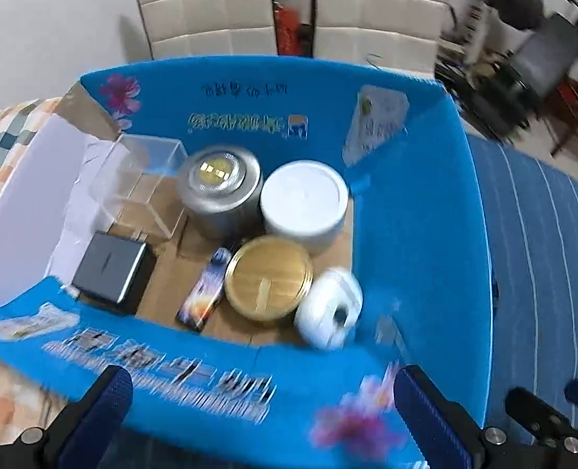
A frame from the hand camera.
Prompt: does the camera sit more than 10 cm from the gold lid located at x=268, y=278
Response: Yes

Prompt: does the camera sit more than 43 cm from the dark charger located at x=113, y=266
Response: No

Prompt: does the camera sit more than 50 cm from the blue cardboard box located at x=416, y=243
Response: No

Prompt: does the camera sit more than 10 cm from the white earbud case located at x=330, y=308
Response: Yes

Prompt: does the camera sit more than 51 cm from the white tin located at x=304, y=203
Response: No

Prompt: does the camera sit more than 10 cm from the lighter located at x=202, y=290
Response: Yes

